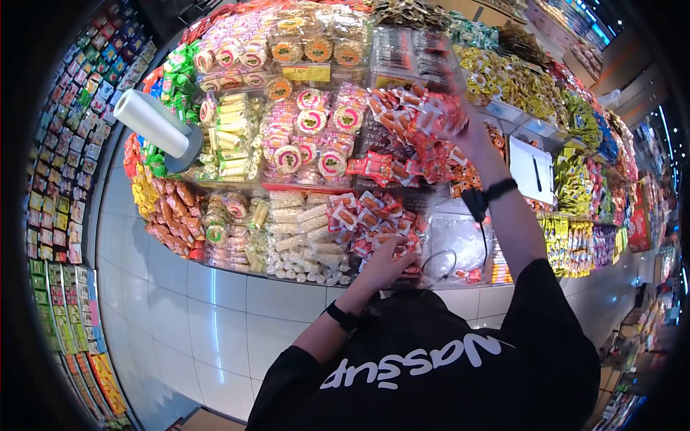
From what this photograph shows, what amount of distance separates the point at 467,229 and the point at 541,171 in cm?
41.8

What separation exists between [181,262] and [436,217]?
1750 millimetres

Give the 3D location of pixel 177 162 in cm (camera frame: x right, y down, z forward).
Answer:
(-58.6, -16.7, 51.9)

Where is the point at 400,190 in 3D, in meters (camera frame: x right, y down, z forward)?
(0.116, -0.067, 0.627)

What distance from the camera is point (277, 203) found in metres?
0.67

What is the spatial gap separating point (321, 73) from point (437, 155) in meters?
0.40

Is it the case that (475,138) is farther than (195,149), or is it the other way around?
(195,149)

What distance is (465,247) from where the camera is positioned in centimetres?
80.6

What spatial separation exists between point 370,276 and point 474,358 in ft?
0.75

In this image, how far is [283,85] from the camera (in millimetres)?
537

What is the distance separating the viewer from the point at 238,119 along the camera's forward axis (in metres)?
0.54

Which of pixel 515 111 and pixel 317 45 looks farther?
pixel 515 111

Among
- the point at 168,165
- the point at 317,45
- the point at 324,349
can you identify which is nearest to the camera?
the point at 324,349

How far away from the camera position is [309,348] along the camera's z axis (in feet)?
1.11

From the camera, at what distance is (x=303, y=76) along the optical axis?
54.0 centimetres

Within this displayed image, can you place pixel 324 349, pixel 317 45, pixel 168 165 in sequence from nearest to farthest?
pixel 324 349 → pixel 317 45 → pixel 168 165

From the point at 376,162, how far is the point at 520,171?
0.57 m

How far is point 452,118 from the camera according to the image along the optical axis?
17.66 inches

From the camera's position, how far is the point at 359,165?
23.44 inches

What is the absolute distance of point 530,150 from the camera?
65.3 cm

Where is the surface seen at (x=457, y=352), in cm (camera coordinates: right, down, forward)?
(12.9, 18.1, 22.8)

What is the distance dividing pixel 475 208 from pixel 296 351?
1.410 ft

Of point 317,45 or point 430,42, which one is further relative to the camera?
point 430,42
